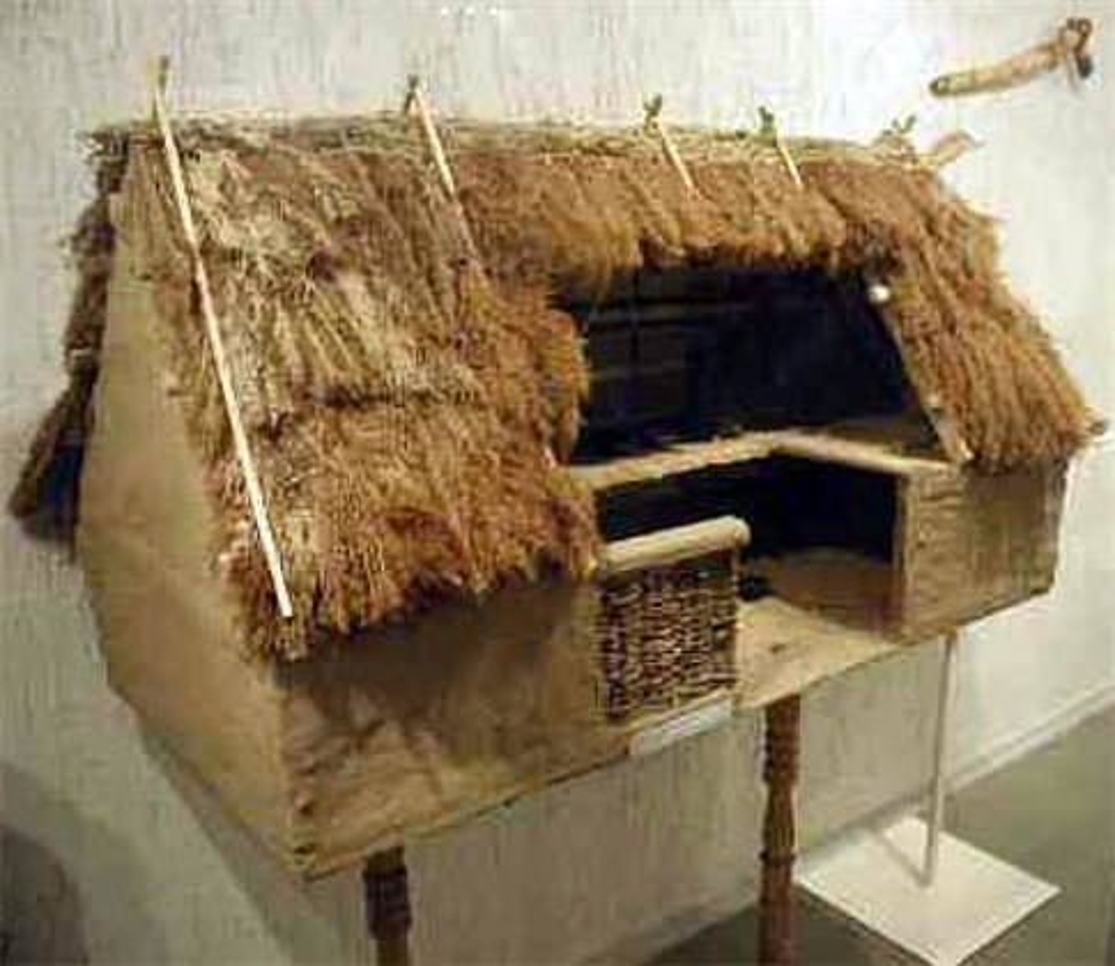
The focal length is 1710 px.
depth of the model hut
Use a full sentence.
Measured from the camera, the model hut is 169 cm away.
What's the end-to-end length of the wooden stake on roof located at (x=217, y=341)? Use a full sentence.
Physically, the wooden stake on roof located at (x=217, y=341) is about 52 cm in length.
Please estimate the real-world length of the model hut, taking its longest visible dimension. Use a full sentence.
Based on the photo, the length of the model hut is estimated at 109 cm.
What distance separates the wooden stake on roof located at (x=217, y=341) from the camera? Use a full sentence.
In this image, the depth of the wooden stake on roof located at (x=217, y=341) is roughly 159 cm.
